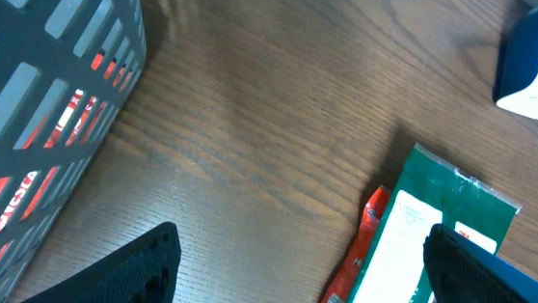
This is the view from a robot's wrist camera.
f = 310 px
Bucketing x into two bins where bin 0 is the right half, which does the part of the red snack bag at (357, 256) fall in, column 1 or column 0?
column 0
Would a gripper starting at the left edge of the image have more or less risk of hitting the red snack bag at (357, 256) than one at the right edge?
less
